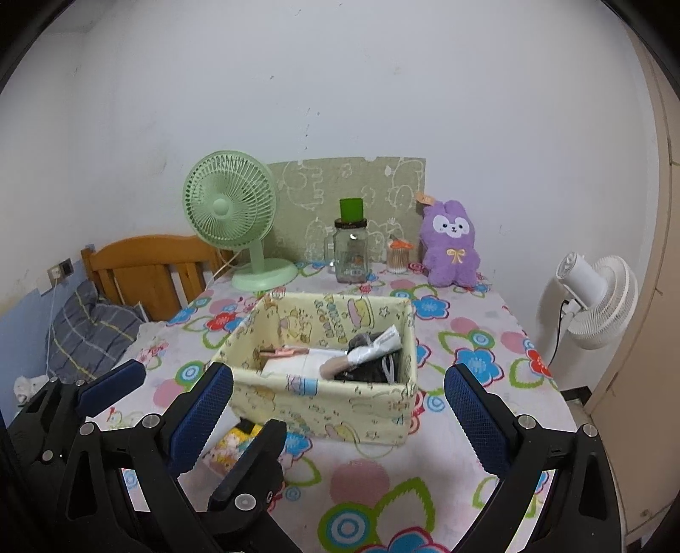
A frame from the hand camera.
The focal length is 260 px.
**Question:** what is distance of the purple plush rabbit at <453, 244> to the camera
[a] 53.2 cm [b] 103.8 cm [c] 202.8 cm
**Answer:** [a]

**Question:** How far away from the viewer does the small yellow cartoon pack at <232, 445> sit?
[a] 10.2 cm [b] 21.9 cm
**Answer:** [b]

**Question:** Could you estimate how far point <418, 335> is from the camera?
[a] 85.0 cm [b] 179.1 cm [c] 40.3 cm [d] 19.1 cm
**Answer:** [c]

